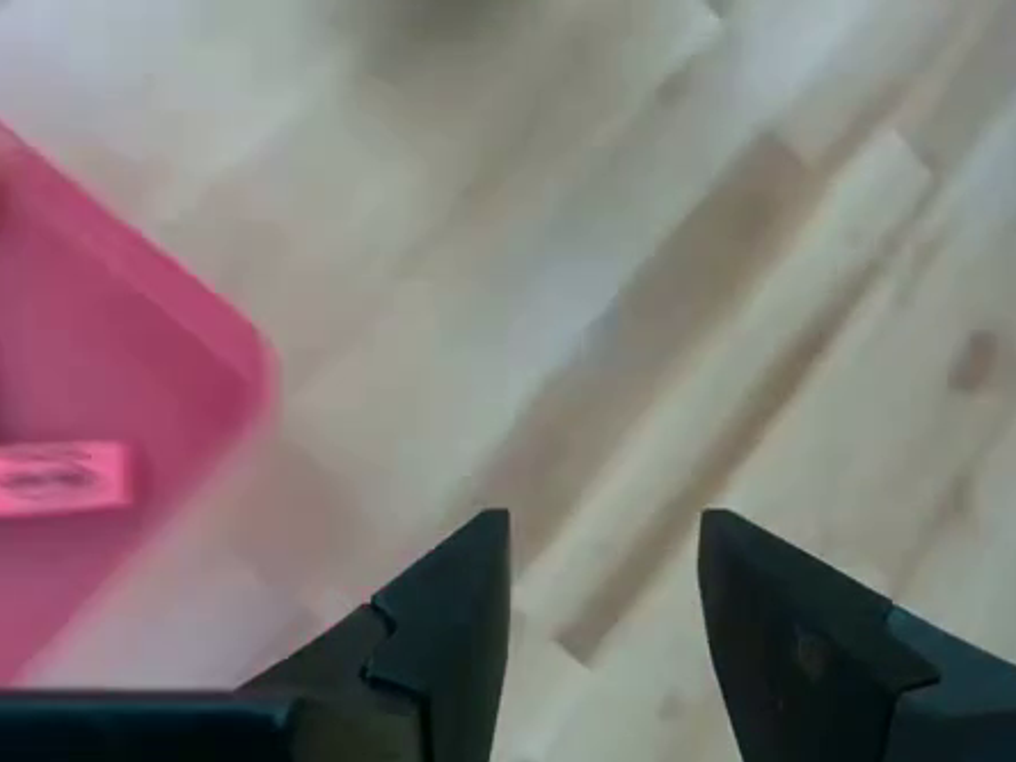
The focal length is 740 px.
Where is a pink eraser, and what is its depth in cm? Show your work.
Location: (33, 479)
Edge pixels: (32, 444), (36, 512)
Size in pixels = sqrt((36 - 32)^2 + (512 - 444)^2) = 68 px
Real size: about 2.2 cm
Depth = focal length * real size / size in pixels = 740 * 2.2 / 68 = 23.9 cm
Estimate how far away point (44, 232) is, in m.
0.24
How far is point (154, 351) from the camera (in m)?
0.25
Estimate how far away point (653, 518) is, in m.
0.30
